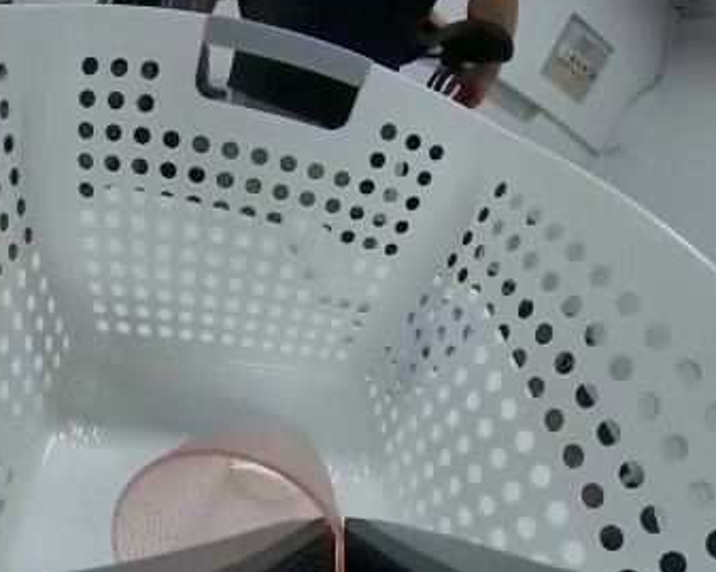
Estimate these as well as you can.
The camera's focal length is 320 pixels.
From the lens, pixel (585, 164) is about 105 inches away.
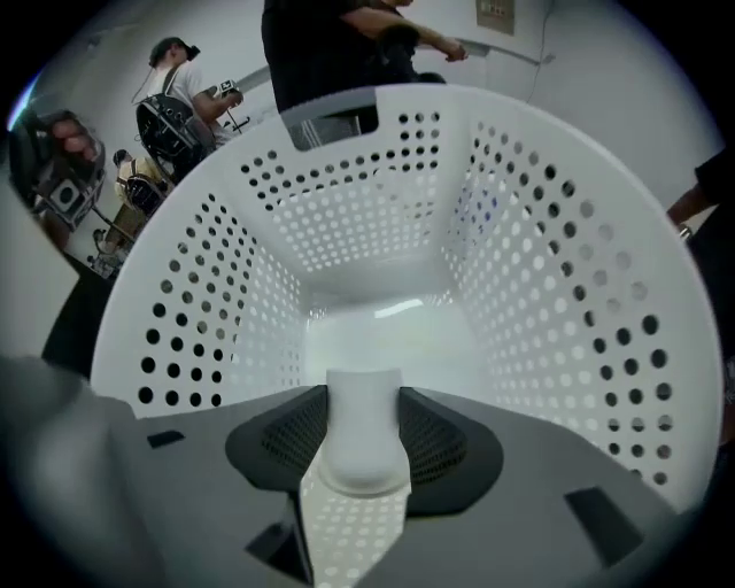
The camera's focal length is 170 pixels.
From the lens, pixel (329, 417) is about 4 inches away.
